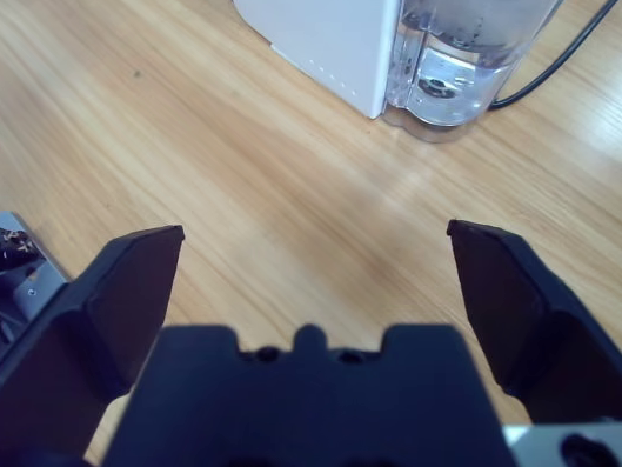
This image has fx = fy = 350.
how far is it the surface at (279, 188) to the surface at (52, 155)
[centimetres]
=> about 21.7 cm
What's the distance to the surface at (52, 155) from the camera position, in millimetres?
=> about 324 mm
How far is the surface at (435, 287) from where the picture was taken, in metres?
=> about 0.258 m
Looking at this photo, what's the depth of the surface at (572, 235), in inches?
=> about 10.2 in
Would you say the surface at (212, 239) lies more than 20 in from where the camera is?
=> no
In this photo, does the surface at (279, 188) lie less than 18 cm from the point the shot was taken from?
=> no
